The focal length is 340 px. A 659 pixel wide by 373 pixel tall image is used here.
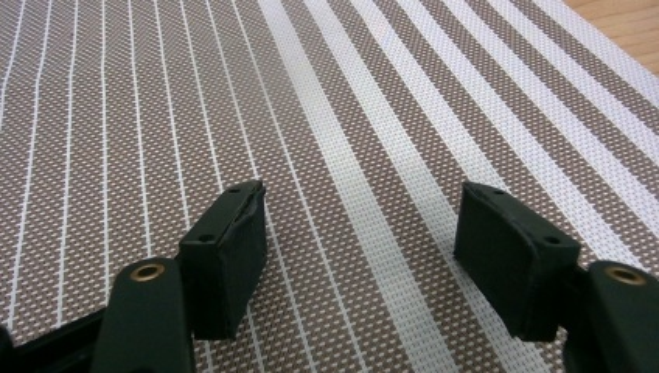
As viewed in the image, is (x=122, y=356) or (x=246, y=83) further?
(x=246, y=83)

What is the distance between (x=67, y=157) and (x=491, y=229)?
0.144 meters

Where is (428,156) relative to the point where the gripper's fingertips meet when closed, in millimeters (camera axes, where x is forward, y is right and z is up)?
(11, 26, 19)

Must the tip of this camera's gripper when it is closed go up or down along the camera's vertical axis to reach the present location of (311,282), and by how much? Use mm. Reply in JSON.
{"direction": "down", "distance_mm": 21}

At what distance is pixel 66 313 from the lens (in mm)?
96

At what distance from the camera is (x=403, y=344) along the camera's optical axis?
0.302ft

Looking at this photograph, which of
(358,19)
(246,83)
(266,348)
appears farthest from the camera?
(358,19)

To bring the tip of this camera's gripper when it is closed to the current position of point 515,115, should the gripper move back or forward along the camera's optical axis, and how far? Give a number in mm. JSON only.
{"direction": "forward", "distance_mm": 21}

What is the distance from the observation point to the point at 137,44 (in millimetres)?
158

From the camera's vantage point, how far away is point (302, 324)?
95 millimetres

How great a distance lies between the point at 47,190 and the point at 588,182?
0.624 ft

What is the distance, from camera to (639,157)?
124mm

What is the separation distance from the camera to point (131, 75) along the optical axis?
14.7cm

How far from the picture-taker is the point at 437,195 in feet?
0.380

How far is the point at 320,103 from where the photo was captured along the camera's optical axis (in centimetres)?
13.6

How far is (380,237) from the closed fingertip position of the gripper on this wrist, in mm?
12

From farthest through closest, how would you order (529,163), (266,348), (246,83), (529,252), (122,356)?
1. (246,83)
2. (529,163)
3. (266,348)
4. (529,252)
5. (122,356)

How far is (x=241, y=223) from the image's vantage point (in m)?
0.074

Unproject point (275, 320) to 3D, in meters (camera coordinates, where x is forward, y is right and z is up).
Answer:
(0.095, -0.016, -0.038)

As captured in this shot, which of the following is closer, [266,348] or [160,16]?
[266,348]

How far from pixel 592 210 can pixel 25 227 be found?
18.9cm

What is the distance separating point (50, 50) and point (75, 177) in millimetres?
80

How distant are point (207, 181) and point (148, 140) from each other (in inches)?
1.26

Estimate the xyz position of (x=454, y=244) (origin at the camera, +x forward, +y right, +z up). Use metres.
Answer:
(0.107, 0.039, -0.018)

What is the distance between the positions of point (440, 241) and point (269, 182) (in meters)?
0.061

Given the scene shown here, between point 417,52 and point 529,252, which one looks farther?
point 417,52

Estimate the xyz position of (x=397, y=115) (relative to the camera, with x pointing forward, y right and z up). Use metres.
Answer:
(0.134, 0.026, 0.029)
